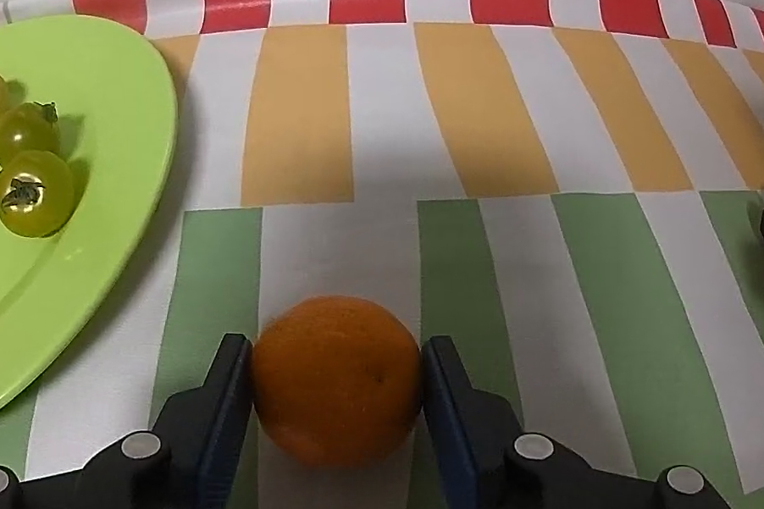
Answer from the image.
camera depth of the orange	9.9 centimetres
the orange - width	3.5 centimetres
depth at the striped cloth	19.4 centimetres
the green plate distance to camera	17.3 centimetres
